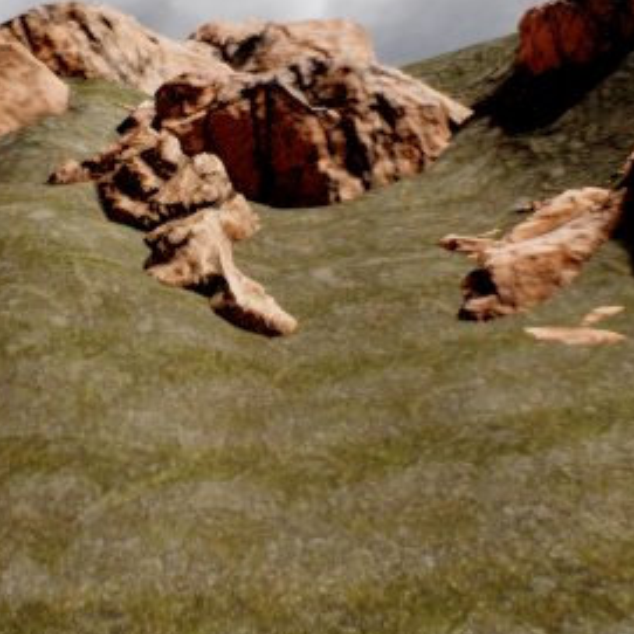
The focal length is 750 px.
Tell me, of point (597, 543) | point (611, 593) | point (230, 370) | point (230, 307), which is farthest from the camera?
point (230, 307)

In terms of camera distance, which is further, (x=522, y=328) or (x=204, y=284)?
(x=204, y=284)

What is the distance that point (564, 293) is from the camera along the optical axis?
17.6 m

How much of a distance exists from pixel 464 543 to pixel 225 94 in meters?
22.2

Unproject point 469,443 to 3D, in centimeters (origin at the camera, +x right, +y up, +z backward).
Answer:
(235, -189, -1345)

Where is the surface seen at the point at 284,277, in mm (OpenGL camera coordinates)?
(-985, 1211, -21118)

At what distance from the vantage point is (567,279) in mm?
17934

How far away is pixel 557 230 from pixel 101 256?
454 inches

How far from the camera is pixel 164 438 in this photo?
46.6 feet

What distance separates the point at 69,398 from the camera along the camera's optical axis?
15.0 meters

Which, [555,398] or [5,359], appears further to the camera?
[5,359]

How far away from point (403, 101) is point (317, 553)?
20880 mm

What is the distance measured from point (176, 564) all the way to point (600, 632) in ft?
17.9

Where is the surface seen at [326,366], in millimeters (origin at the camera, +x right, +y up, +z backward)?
(98, -900, -16534)

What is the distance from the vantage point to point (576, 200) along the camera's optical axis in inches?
822

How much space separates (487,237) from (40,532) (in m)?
14.1

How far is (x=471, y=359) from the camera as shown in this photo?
52.1 ft

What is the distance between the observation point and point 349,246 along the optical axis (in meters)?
22.5

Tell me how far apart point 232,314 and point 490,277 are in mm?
5953

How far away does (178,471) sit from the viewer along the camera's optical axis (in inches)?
527

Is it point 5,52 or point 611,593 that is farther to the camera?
point 5,52

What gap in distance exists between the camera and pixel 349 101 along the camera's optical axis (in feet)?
91.8

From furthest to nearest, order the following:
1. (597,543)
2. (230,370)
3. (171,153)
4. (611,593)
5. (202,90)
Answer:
(202,90) > (171,153) > (230,370) > (597,543) > (611,593)
